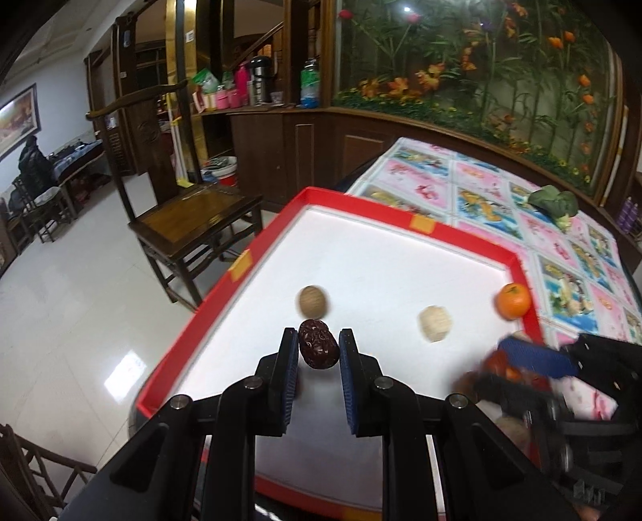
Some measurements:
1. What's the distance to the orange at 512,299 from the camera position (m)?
0.171 metres
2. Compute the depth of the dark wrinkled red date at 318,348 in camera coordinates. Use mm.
113 millimetres
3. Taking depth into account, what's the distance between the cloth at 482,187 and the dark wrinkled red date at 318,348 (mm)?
513 millimetres
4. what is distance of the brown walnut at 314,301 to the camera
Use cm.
16.7 centimetres
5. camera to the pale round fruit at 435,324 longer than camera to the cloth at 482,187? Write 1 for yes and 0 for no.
0
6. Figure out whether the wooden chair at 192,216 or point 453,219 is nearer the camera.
point 453,219
